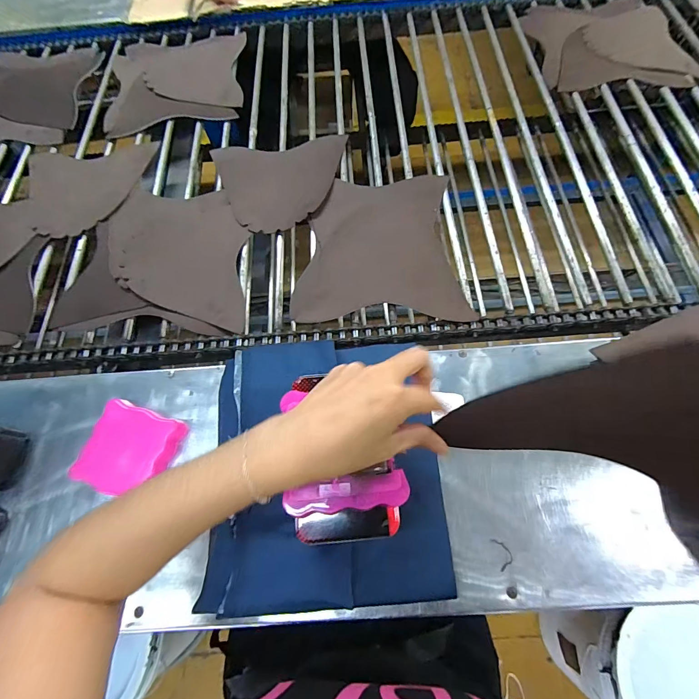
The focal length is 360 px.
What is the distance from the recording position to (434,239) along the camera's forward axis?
0.591 meters

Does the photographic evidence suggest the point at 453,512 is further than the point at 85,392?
No

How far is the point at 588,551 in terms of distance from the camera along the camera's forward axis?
0.393 m

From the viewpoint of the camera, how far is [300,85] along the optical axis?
29.86 inches

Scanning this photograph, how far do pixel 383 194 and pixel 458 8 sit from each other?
57.9 centimetres

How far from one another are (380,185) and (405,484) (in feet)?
1.696

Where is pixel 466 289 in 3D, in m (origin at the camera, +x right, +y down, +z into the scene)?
(0.177, -0.092, 0.548)

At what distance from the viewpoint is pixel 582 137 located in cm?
66.4

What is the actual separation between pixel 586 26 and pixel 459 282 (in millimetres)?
713

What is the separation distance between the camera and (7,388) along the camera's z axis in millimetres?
496

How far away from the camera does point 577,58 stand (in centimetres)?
73.0

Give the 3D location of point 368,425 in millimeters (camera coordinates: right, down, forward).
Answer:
(12, 49, 231)

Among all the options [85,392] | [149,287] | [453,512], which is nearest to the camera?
[453,512]

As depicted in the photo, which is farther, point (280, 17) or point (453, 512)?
point (280, 17)

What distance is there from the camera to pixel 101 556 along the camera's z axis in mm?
244

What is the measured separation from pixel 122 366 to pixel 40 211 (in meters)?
0.362

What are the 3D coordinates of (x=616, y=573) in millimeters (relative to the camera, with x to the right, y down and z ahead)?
(283, 238, 383)

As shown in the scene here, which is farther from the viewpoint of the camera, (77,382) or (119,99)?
(119,99)

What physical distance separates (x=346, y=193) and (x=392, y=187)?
0.273 feet

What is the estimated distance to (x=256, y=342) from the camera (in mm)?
534

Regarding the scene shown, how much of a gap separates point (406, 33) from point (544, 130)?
39.9cm

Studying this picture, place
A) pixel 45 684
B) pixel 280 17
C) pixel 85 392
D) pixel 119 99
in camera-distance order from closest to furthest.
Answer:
pixel 45 684, pixel 85 392, pixel 119 99, pixel 280 17

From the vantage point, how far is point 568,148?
0.637 m
